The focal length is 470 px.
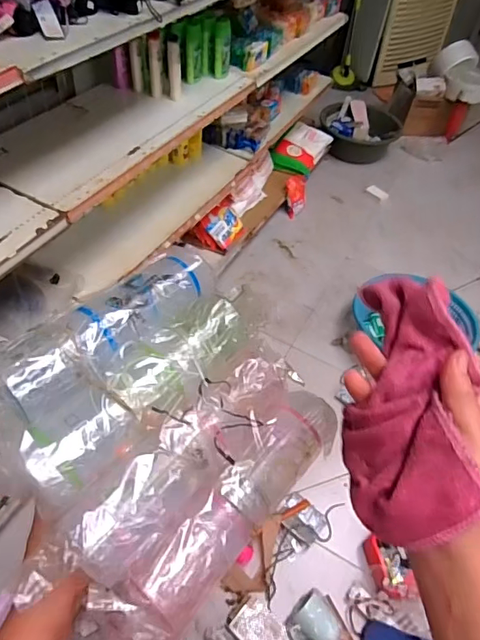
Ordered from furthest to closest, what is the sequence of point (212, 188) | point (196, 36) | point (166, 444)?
point (212, 188)
point (196, 36)
point (166, 444)

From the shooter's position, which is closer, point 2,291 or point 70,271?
point 2,291

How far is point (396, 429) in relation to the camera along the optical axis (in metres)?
0.31

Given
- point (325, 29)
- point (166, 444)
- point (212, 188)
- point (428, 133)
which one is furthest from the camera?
point (428, 133)

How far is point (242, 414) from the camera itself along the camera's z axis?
0.40 m

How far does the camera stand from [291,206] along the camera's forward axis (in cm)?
210.5

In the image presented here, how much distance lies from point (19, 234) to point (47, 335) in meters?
0.71

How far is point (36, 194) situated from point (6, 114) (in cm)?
28.3

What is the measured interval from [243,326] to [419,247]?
188.3 cm

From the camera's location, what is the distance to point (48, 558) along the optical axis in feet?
0.96

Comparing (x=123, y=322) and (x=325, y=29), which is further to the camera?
(x=325, y=29)

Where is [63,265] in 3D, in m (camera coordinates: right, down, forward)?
(-0.468, -0.145, 1.251)

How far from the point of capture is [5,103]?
3.931 feet

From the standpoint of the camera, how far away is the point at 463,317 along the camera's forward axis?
1.68m

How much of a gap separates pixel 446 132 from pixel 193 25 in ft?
5.26

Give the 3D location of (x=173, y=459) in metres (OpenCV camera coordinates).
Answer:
(-0.050, 0.105, 0.356)

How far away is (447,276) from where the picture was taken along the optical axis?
1.99m

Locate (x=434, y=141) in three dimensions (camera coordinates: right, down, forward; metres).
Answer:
(1.009, -0.924, 2.442)

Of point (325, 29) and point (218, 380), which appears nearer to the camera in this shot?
point (218, 380)

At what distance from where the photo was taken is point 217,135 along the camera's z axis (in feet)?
5.67

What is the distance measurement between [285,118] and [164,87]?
799 mm

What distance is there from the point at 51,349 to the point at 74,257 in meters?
1.00

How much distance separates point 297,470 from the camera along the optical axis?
0.41 meters
